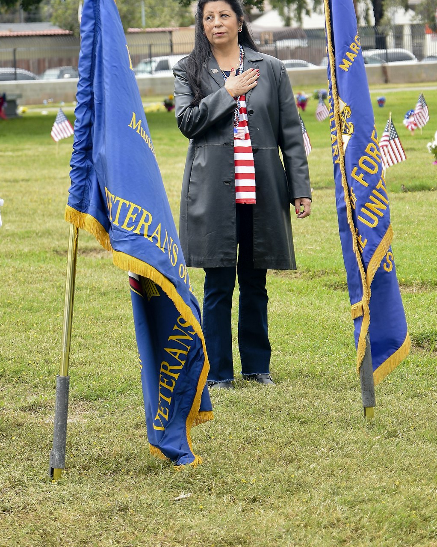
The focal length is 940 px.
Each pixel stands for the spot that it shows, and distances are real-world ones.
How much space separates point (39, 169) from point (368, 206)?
1197 cm

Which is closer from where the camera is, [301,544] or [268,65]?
[301,544]

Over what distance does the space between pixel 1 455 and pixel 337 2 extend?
2692mm

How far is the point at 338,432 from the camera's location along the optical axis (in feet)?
14.5

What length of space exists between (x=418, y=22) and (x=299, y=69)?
20.0 m

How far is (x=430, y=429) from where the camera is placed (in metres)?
4.41

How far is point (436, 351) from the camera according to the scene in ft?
19.0

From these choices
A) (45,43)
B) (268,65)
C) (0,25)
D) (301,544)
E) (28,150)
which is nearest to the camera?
(301,544)

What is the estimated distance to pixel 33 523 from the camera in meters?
3.61

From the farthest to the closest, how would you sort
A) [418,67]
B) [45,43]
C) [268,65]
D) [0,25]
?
1. [0,25]
2. [45,43]
3. [418,67]
4. [268,65]

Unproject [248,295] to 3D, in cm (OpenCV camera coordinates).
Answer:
(17, 12, 519)

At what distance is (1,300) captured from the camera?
7.28 metres

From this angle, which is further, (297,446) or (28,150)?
(28,150)

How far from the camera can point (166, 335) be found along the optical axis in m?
4.10

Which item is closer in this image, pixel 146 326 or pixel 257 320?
pixel 146 326

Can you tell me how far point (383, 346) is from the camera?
4.69 metres

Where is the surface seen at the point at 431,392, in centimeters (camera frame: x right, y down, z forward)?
(111, 62, 497)

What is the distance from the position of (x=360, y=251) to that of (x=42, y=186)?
9.69 metres

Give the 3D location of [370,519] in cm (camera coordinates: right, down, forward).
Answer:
(56, 90, 353)

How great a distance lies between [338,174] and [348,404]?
3.83 feet

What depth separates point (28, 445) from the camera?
4.45 m

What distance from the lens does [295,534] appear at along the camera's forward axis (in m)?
3.44

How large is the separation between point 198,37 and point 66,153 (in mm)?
13872
